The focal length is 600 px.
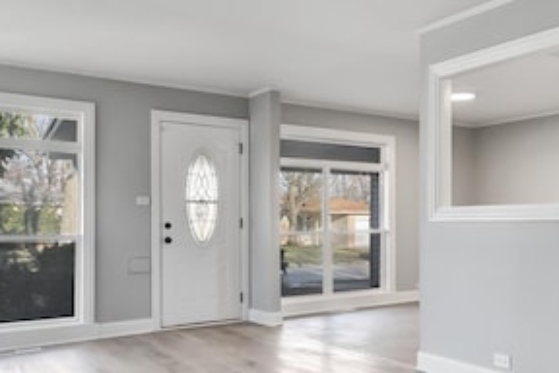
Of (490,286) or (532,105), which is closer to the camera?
(490,286)

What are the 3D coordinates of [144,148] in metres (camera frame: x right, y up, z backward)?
(-1.32, 0.37, -6.08)

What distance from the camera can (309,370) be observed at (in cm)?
442

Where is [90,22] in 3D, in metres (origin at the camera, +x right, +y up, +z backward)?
(-1.31, 1.15, -4.36)

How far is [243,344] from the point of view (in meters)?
5.36

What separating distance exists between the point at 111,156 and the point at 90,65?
0.88 m

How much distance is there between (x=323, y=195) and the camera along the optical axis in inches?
295

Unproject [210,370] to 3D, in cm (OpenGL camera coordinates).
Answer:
(-50, -136, -448)

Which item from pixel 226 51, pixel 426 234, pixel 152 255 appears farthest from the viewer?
pixel 152 255

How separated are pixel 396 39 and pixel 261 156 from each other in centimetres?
232

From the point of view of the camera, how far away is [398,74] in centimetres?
583

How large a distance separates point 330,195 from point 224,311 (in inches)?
80.1

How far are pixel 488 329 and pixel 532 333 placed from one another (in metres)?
0.34

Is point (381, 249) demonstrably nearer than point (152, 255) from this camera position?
No

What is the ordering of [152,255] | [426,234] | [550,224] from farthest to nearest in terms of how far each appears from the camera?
[152,255] → [426,234] → [550,224]

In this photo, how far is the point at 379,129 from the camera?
7843mm

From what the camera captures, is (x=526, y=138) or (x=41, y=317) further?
(x=526, y=138)

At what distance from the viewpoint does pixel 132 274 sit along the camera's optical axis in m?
5.97

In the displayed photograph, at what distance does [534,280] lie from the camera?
11.5ft

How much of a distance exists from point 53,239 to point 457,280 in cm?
367

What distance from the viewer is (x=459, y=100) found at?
22.5 ft

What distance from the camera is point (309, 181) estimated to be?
7403 millimetres

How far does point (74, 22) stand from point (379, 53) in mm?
2392
